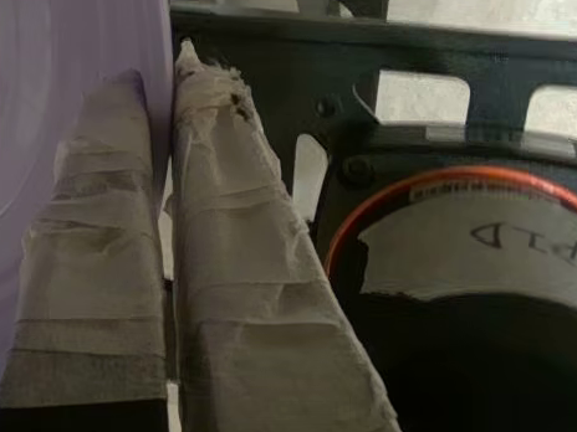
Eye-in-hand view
Of pixel <551, 306> and pixel <304, 54>, the camera is closer to pixel <551, 306>.
Between pixel <526, 61> and pixel <532, 276>, the one that comes first in depth is pixel <532, 276>.
From where the picture was taken, pixel <530, 200> is about 242 mm away.
From where the picture was taken, pixel <444, 257> is about 217 mm away.
distance from pixel <444, 257> to pixel <330, 176> is roughly 53 mm
The z-distance from the camera to pixel <330, 176> is 258 mm.
